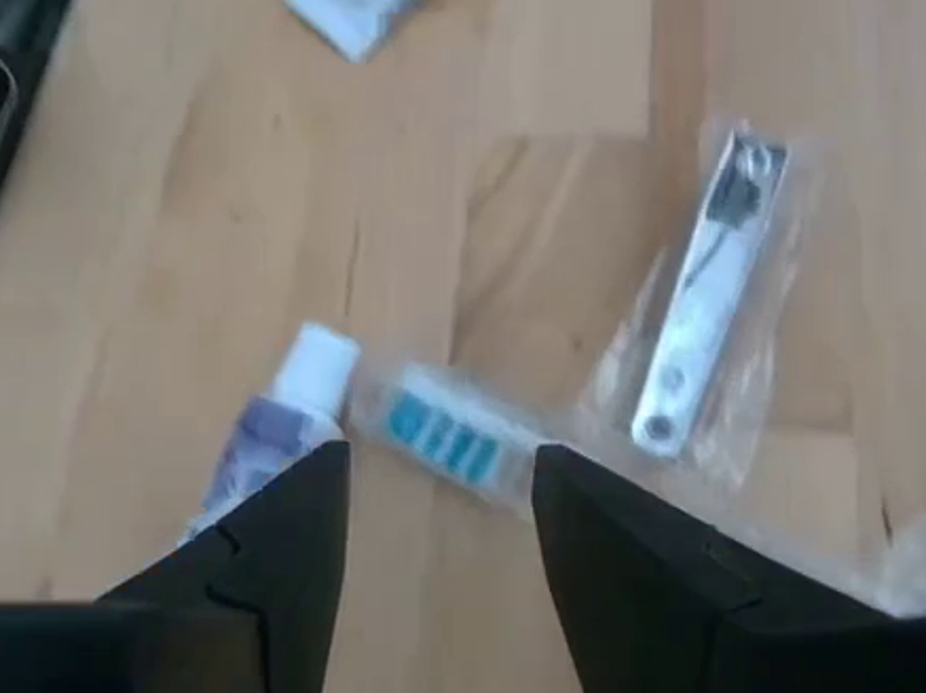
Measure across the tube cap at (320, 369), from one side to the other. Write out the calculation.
Physical size ≈ 1.6 cm
Edge pixels: (285, 358), (348, 379)
Size in pixels = √((348 - 285)² + (379 - 358)²) = 66 px
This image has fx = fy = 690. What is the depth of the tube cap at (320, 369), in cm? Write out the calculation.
Depth = focal length × physical size / size in pixels = 690 × 1.6 / 66 = 16.7 cm
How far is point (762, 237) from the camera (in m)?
0.17
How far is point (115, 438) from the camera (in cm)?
18.2
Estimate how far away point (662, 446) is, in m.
0.16
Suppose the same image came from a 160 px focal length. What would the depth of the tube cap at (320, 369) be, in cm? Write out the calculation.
Depth = focal length × physical size / size in pixels = 160 × 1.6 / 66 = 3.9 cm
